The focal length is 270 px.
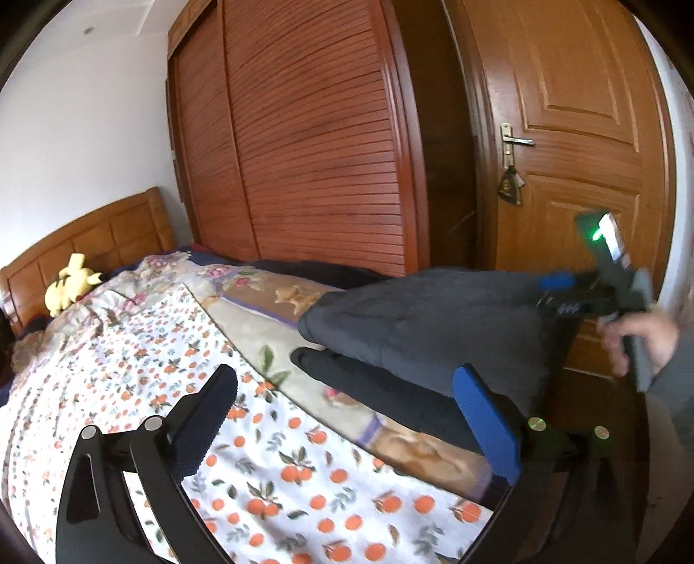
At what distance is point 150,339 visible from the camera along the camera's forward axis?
0.629 meters

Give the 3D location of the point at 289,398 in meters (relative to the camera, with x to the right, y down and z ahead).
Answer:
(-0.087, 0.167, 0.393)

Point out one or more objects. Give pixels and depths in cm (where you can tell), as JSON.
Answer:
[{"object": "floral quilt", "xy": [243, 303], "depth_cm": 64.9}, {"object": "wardrobe", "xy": [303, 152], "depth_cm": 68.0}, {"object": "headboard", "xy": [87, 239]}, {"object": "bed", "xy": [129, 347], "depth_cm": 60.1}, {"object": "dark grey garment", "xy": [416, 321], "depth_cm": 30.5}, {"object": "door", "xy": [577, 129]}]

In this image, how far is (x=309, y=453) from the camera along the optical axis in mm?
298

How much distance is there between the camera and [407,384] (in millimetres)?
278

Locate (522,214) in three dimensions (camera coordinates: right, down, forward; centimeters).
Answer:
(68.0, -29.5, 82.3)

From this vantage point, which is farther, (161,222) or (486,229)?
(161,222)

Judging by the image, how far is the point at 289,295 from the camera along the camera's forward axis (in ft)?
2.100

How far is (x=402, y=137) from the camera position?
481 mm

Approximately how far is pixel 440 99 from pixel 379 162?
0.267 meters

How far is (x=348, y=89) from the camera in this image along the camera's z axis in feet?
1.664

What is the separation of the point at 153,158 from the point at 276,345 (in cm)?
192.5

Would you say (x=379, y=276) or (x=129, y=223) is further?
(x=129, y=223)

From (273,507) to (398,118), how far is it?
27.19 inches

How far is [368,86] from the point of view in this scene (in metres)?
0.473

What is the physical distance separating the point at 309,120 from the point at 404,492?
80.3cm

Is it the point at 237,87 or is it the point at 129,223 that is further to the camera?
the point at 129,223

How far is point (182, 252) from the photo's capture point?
57.26 inches
